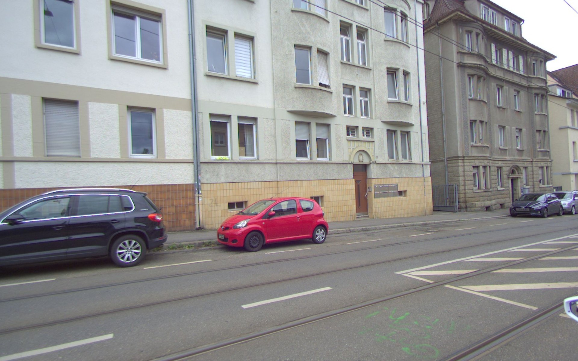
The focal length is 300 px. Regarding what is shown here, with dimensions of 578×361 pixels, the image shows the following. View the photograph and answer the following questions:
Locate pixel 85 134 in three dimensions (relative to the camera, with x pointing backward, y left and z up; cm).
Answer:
(-936, 648, 145)

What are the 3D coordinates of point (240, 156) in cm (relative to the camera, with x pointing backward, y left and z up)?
(-1226, 211, 104)

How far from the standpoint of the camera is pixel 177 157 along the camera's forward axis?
421 inches

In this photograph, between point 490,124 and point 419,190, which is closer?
point 419,190

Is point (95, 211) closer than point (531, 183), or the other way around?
point (95, 211)

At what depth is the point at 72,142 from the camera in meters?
9.34

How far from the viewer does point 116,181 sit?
32.0ft

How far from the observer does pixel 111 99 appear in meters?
9.75

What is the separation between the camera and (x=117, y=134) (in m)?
9.80

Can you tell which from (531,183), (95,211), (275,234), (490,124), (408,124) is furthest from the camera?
(531,183)

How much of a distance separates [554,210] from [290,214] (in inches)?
786

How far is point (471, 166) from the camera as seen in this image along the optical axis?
854 inches

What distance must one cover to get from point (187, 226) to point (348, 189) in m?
7.89

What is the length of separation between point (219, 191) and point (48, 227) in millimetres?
6054

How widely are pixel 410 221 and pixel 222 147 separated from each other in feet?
35.4

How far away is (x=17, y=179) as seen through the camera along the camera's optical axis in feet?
27.8

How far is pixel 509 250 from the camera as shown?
7.37 metres

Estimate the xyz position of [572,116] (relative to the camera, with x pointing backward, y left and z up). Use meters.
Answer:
(-31.95, -30.28, 6.83)

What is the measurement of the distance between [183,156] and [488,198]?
2183 centimetres

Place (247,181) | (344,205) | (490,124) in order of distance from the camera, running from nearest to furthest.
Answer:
(247,181), (344,205), (490,124)

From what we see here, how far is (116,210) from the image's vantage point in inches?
256

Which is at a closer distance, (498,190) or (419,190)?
(419,190)

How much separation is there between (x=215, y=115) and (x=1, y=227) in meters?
7.52
